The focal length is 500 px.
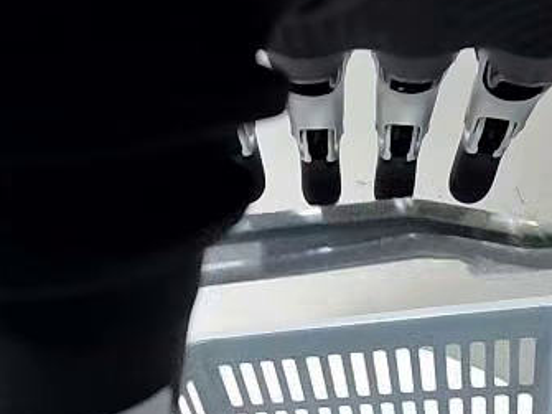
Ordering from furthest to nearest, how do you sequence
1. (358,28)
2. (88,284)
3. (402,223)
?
(402,223), (358,28), (88,284)

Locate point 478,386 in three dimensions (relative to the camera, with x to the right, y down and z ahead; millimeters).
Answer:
(130, 114, 298)

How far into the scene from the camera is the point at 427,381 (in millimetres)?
305

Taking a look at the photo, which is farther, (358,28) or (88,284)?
(358,28)

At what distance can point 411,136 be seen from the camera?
15.1 centimetres

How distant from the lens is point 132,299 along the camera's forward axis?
0.06 meters

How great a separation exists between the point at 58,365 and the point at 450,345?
28.2cm

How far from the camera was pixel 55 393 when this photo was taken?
0.197ft

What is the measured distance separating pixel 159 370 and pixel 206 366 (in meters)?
0.28

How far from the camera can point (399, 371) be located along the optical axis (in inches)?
12.09

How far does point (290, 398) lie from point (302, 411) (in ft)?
0.04

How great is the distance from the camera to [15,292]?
0.181ft

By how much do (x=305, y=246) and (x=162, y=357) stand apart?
0.06 m

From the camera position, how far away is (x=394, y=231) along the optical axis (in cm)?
11.3

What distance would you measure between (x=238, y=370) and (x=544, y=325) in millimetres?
195

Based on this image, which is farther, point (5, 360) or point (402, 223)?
point (402, 223)

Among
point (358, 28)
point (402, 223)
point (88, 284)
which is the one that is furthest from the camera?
point (402, 223)

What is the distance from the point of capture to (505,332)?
28.7cm

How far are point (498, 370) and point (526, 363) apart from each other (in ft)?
0.06

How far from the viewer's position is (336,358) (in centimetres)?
31.3

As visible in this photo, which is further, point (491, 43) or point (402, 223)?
point (402, 223)

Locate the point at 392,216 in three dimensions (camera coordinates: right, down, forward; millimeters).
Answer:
(27, 2, 113)

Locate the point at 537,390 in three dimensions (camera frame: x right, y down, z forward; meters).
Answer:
(0.164, 0.114, 0.289)
